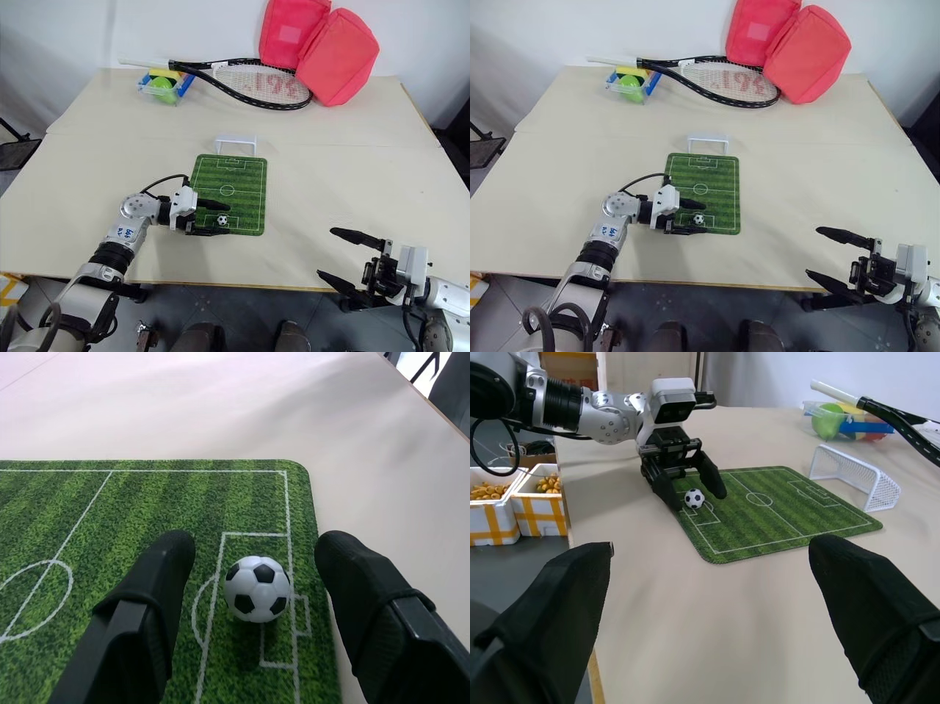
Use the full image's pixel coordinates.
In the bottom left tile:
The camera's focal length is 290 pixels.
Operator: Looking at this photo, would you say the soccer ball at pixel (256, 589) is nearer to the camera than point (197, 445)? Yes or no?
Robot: yes
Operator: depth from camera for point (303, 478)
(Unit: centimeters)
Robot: Approximately 16.6 centimeters.
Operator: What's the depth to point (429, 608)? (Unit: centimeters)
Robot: Point (429, 608) sits about 6.2 centimeters away.
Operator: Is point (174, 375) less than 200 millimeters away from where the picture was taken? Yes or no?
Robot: no
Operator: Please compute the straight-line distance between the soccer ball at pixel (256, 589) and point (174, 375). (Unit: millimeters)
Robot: 312 millimeters or so.
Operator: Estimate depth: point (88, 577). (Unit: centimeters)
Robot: Roughly 12.5 centimeters.
